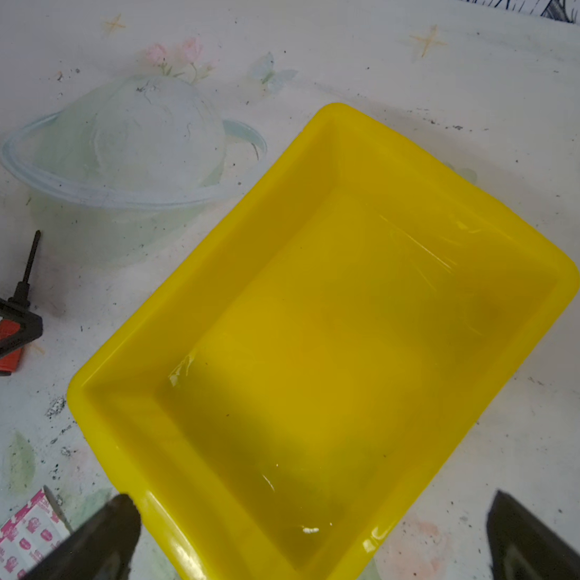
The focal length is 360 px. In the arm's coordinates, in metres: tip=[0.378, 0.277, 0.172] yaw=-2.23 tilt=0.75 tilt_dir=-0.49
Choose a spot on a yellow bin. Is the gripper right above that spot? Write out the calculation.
Yellow bin: at (279, 400)
Where the gripper would land: (342, 448)
Gap right in the image ~ -0.045 m
Gap up in the image ~ 0.030 m
Image right, in the arm's axes = (cos(yaw), sin(yaw)) = (cos(-2.23), sin(-2.23)) = (-0.612, -0.790)
Image up, in the arm's axes = (-sin(yaw), cos(yaw)) = (0.790, -0.612)
Move = gap right * image right + gap up * image up = -0.045 * (-0.612, -0.790) + 0.030 * (0.790, -0.612) = (0.051, 0.017) m
New position = tip + move = (0.378, 0.277) + (0.051, 0.017) = (0.429, 0.294) m
Distance to move = sqrt(0.051**2 + 0.017**2) = 0.054 m
Lined up (within 0.02 m)? 0.054 >= 0.02, so no
